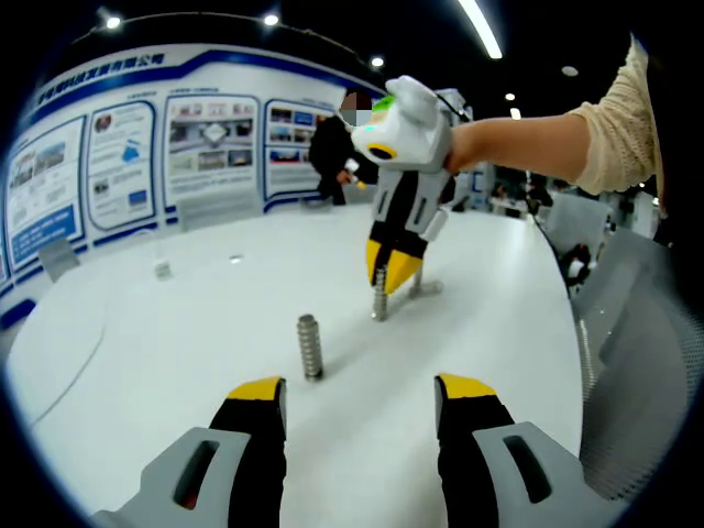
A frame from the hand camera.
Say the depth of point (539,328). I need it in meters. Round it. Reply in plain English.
The camera is separated from point (539,328) by 0.21 meters.
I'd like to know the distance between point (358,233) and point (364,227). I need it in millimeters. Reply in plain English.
The actual distance between point (358,233) and point (364,227) is close to 104 millimeters.
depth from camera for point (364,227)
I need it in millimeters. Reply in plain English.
Point (364,227) lies at roughly 748 millimeters from the camera.
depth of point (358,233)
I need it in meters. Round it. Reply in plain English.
Looking through the camera, point (358,233) is about 0.65 meters away.
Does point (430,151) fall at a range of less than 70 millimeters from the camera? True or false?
false
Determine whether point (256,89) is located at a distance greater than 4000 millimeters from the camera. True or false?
false
